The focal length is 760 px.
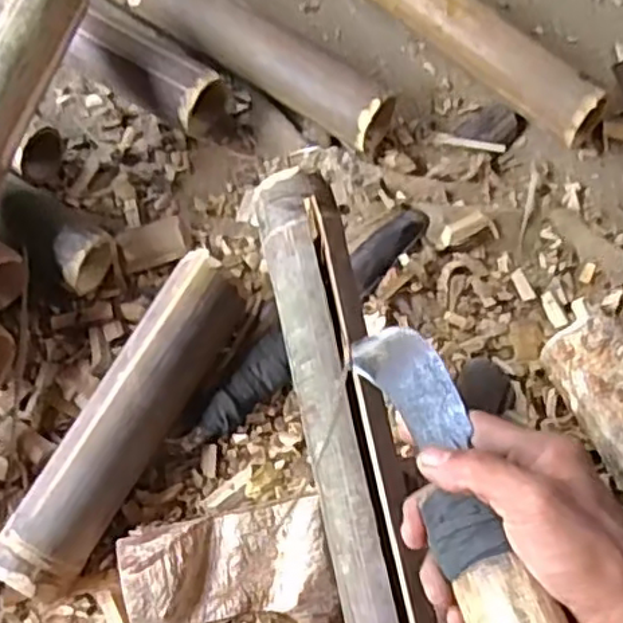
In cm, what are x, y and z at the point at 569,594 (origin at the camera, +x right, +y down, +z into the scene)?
(11.7, 12.9, 33.0)

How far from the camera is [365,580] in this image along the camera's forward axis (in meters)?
0.445

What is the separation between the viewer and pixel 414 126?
0.704 m

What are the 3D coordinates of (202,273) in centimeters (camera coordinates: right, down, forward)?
(-8.0, -2.4, 57.2)

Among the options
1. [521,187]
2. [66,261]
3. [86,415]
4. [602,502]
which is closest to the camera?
[602,502]

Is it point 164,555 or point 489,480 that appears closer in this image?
point 489,480

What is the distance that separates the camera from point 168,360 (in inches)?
21.36

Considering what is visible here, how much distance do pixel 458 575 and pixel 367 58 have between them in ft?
1.720

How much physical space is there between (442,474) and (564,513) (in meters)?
0.062

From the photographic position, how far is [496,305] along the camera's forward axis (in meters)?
0.626

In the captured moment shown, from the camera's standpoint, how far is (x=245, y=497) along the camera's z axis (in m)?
0.551

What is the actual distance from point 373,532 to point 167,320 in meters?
0.218

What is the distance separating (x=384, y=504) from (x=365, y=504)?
0.039 feet

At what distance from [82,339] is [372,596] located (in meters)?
0.313

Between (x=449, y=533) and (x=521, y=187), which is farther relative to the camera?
(x=521, y=187)

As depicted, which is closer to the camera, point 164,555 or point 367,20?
point 164,555

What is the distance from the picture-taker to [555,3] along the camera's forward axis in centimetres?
75.8

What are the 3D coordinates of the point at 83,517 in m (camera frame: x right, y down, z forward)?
(-0.154, 0.141, 0.501)

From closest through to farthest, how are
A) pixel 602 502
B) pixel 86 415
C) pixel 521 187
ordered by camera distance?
pixel 602 502 → pixel 86 415 → pixel 521 187

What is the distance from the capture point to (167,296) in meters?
0.573

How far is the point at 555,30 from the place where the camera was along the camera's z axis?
0.745 meters

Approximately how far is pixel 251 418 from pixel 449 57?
0.368 meters

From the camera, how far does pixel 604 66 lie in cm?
72.8
